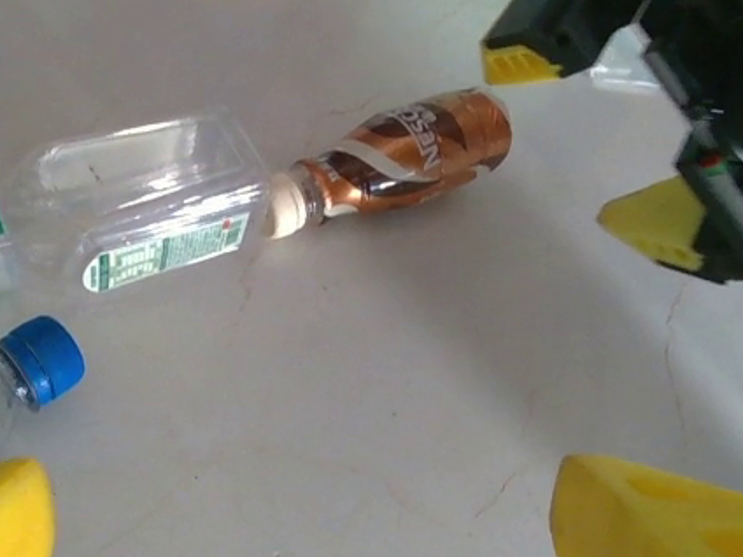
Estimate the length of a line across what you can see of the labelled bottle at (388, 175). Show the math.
Real size ≈ 5.1 cm
Edges: (369, 119), (399, 207)
Apparent size = √((399 − 369)² + (207 − 119)²) = 93 px
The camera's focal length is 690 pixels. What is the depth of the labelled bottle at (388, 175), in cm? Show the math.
Distance from the camera = focal length × real size / apparent size = 690 × 5.1 / 93 = 37.8 cm
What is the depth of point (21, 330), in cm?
25.3
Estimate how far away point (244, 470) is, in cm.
29.2
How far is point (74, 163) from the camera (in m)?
0.30
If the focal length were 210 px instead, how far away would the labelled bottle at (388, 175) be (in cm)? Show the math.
Distance from the camera = focal length × real size / apparent size = 210 × 5.1 / 93 = 11.5 cm
